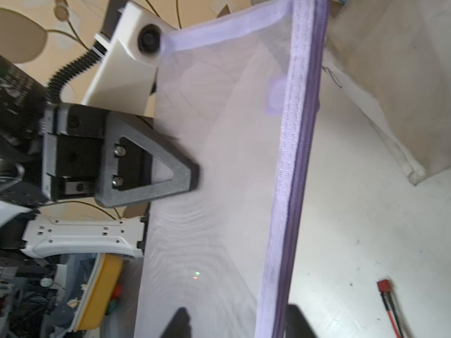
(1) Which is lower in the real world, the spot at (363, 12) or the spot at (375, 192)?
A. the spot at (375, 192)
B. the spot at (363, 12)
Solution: A.
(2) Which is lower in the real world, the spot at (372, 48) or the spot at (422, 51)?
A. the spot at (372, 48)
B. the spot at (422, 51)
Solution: B.
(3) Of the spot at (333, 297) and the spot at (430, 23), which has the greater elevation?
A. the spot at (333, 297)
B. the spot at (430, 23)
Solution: B.
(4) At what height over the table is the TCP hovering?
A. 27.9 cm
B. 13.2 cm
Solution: A.
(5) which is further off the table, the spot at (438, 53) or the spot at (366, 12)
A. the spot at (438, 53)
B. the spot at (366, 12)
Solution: B.
